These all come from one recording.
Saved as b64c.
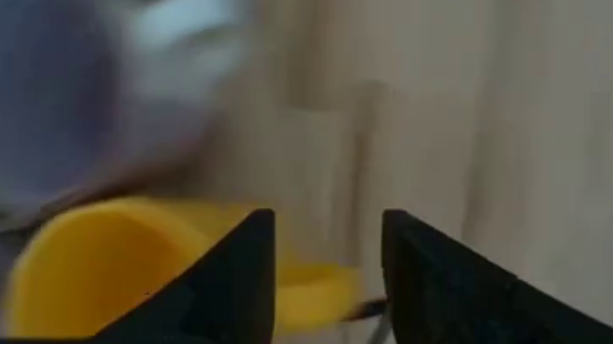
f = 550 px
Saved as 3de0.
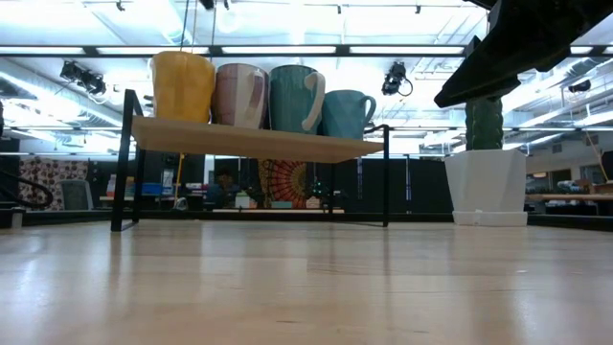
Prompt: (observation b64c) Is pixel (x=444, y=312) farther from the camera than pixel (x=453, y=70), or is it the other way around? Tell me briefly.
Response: Pixel (x=453, y=70), it's more distant.

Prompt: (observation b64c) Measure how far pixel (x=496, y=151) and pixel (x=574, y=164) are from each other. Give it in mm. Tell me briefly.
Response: 49 millimetres or so.

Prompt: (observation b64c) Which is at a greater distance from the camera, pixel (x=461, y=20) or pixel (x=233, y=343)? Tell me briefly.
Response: Pixel (x=461, y=20).

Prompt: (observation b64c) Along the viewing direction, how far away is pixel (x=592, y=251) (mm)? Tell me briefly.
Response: The camera is 364 millimetres from pixel (x=592, y=251).

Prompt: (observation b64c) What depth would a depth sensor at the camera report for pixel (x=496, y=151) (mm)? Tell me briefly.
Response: Estimated at 375 millimetres.

